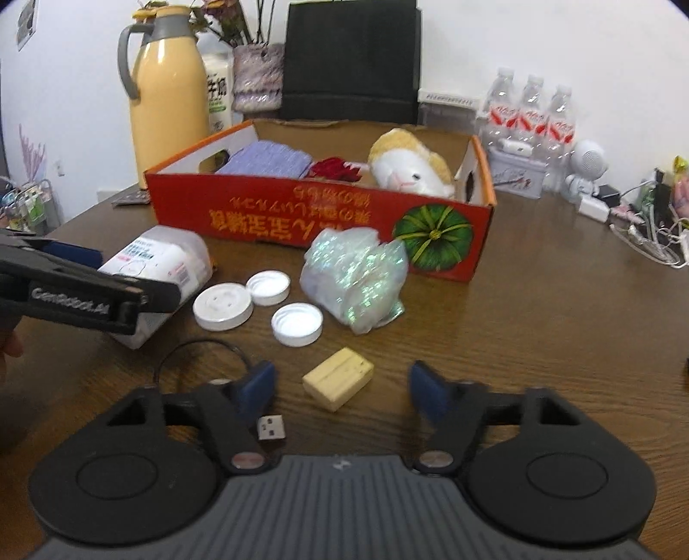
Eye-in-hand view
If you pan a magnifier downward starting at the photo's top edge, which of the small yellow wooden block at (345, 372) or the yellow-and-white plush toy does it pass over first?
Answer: the yellow-and-white plush toy
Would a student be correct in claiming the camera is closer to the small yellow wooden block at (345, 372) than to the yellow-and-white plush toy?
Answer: yes
